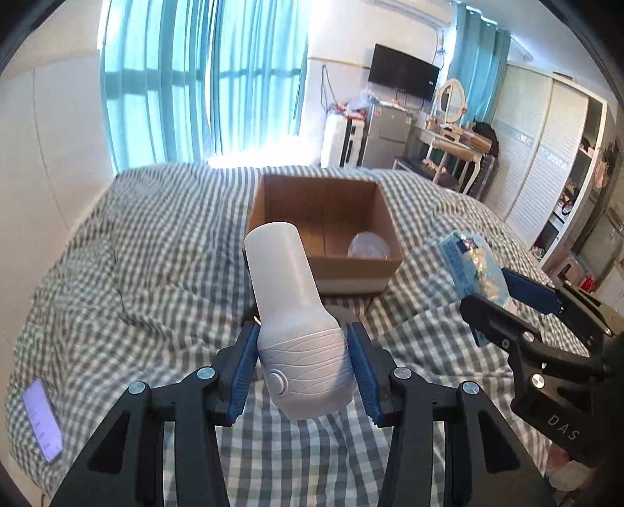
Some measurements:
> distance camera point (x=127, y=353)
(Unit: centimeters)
24.9 centimeters
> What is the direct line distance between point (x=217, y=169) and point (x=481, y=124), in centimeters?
287.2 centimeters
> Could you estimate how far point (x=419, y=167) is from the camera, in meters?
1.585 meters
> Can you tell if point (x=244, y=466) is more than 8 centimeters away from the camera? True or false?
true
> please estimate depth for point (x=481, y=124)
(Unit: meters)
1.777 meters
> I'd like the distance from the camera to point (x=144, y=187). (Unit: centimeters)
51.5 centimeters
